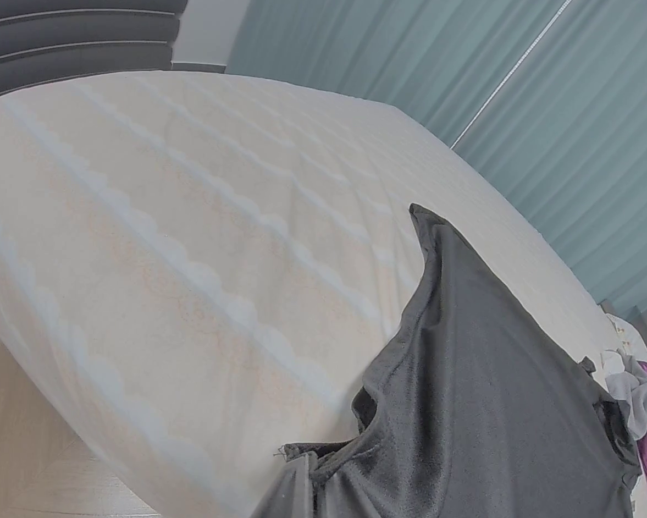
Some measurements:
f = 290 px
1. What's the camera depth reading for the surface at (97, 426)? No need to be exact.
Approximately 11 cm
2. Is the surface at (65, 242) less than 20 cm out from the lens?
Yep
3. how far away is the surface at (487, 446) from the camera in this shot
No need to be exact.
Approximately 16 cm
